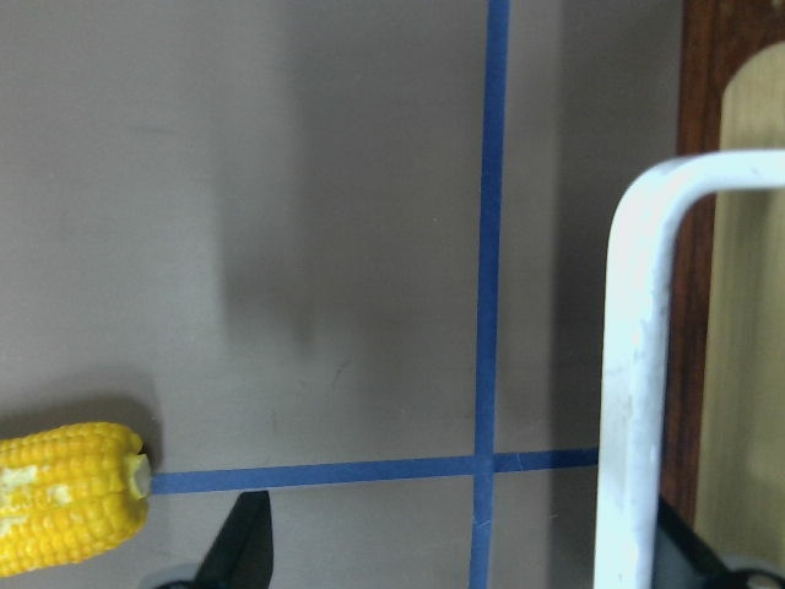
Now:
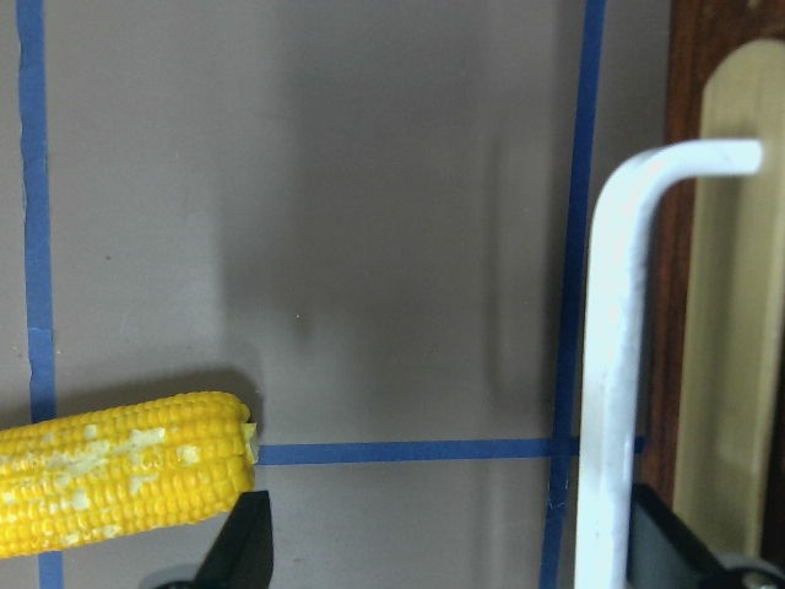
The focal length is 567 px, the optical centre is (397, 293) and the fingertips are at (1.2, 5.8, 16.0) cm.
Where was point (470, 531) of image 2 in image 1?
[392, 554]
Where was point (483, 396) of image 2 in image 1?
[399, 415]
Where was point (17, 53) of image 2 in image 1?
out of view
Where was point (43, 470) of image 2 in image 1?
out of view
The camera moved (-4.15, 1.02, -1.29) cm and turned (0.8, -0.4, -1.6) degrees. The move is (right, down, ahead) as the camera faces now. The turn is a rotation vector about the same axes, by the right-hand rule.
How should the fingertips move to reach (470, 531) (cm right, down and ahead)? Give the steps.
Same point in image 1: (392, 554)
Lens distortion: small
With the camera's turn undone = (392, 554) rotated by (-0.8, 0.4, 1.6) degrees = (388, 563)
Shift in x = 388 − 470 = -82 px
Pixels from centre = 388 − 397 = -9 px
Depth = (focal length × move right − pixels from centre × move ahead) ÷ shift = (567 × (-4.15) − (-9) × (-1.29)) ÷ (-82) = (-2353.05 − 11.61) ÷ (-82) = -2364.66 ÷ (-82) = 28.8 cm
Right of the camera = (x − centre x) × depth ÷ focal length = (470 − 397) × 28.8 ÷ 567 = 3.7 cm
Down from the camera = (y − centre y) × depth ÷ focal length = (531 − 293) × 28.8 ÷ 567 = 12.1 cm
Offset = (right, down, depth) − fingertips = (3.7, 12.1, 28.8) − (1.2, 5.8, 16.0) = (2.5, 6.3, 12.8) cm
Between the fingers? no
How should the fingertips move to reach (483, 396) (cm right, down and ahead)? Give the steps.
Same point in image 1: (399, 415)
Lens distortion: small
With the camera's turn undone = (399, 415) rotated by (-0.8, 0.4, 1.6) degrees = (399, 423)
Shift in x = 399 − 483 = -84 px
Pixels from centre = 399 − 397 = 2 px
Depth = (focal length × move right − pixels from centre × move ahead) ÷ shift = (567 × (-4.15) − 2 × (-1.29)) ÷ (-84) = (-2353.05 − (-2.58)) ÷ (-84) = -2350.47 ÷ (-84) = 28.0 cm
Right of the camera = (x − centre x) × depth ÷ focal length = (483 − 397) × 28.0 ÷ 567 = 4.2 cm
Down from the camera = (y − centre y) × depth ÷ focal length = (396 − 293) × 28.0 ÷ 567 = 5.1 cm
Offset = (right, down, depth) − fingertips = (4.2, 5.1, 28.0) − (1.2, 5.8, 16.0) = (3.0, -0.7, 12.0) cm
Between the fingers? no
